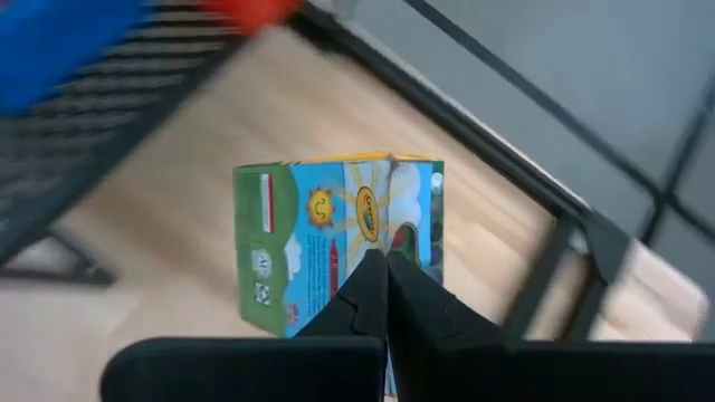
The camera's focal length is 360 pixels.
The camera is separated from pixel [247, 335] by 30 cm.
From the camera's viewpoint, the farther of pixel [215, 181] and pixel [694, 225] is pixel [694, 225].
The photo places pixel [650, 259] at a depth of 38 cm.
